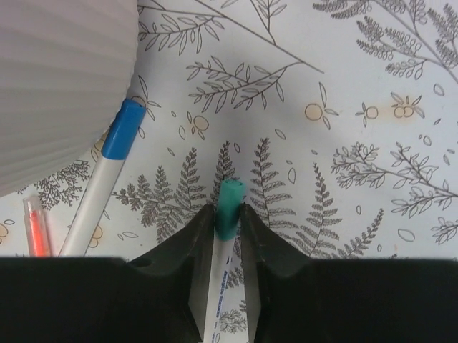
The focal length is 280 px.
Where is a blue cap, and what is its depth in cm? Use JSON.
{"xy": [129, 117], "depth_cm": 13.6}
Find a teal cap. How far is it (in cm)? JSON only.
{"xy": [231, 192], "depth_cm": 14.0}
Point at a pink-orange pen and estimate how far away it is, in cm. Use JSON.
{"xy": [33, 217], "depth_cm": 15.6}
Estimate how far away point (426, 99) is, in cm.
13.0
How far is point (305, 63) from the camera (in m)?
0.131
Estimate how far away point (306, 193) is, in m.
0.147
